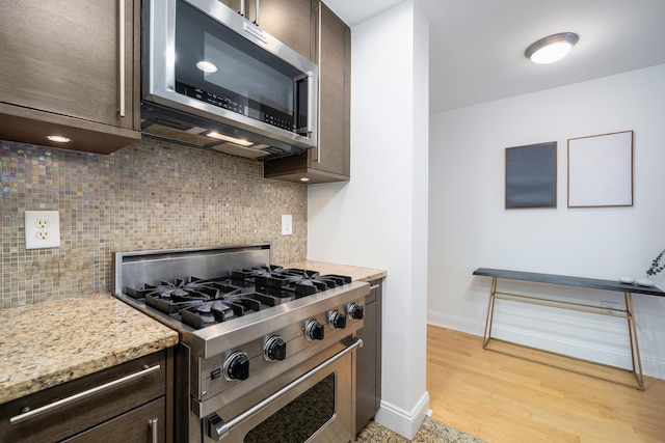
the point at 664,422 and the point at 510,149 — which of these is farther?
the point at 510,149

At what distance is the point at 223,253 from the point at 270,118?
2.43ft

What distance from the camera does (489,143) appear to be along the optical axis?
3.00m

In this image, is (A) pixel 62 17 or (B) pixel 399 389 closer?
(A) pixel 62 17

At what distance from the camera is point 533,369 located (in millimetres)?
2363

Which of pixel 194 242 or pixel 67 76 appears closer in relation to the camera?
pixel 67 76

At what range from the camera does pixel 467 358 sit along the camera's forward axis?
255cm

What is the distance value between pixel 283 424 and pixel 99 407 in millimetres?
598

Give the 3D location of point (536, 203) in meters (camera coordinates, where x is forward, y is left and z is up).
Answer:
(2.72, -1.95, 0.17)

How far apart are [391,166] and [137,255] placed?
53.0 inches

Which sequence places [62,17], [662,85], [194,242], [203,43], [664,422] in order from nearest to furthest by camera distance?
[62,17], [203,43], [194,242], [664,422], [662,85]

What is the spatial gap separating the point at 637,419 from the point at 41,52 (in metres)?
3.30

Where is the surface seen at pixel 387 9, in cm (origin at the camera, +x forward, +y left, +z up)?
(168, -32, 125)

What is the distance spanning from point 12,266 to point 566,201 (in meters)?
3.61

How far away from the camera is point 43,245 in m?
1.00

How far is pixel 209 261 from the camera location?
144 cm

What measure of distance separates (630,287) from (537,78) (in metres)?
1.83

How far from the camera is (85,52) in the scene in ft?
2.64

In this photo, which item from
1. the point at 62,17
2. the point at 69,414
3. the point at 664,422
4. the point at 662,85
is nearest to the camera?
the point at 69,414

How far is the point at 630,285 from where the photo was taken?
2.17 metres

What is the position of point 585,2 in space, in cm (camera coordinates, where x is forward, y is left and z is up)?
(160, -143, 124)

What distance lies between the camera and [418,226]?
1.67 m

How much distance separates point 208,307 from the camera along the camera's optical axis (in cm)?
90
